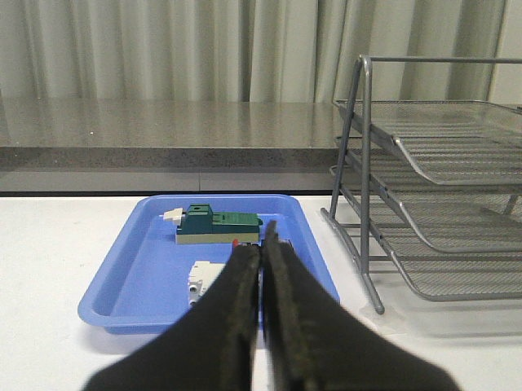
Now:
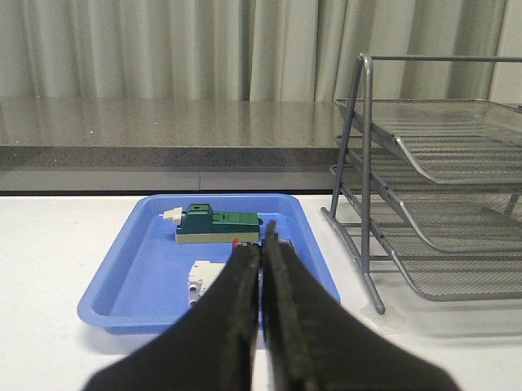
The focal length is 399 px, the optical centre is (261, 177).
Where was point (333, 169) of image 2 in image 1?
[332, 169]
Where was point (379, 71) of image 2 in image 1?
[379, 72]
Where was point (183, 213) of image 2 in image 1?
[183, 214]
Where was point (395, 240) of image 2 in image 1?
[394, 241]
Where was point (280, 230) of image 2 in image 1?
[280, 230]
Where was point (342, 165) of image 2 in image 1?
[342, 166]
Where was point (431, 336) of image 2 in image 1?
[430, 336]
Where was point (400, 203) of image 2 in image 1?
[400, 203]
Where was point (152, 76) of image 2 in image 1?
[152, 77]
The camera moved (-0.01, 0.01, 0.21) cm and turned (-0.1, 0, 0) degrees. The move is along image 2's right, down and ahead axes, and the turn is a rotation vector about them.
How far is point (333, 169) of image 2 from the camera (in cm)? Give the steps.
Match in image 1: (332, 169)
Lens distortion: small
Corrected for the turn = (332, 169) rotated by (0.1, 0, 0) degrees = (332, 168)
Disparity in x = 332 - 333 = -1 px, too small to triangulate
Depth: about 70.0 cm
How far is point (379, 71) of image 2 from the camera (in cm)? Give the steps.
Match in image 1: (379, 72)
Lens distortion: small
Corrected for the turn = (379, 72) rotated by (0.1, 0, 0) degrees = (379, 71)
Disparity in x = 379 - 379 = 0 px, too small to triangulate
Depth: about 132.3 cm
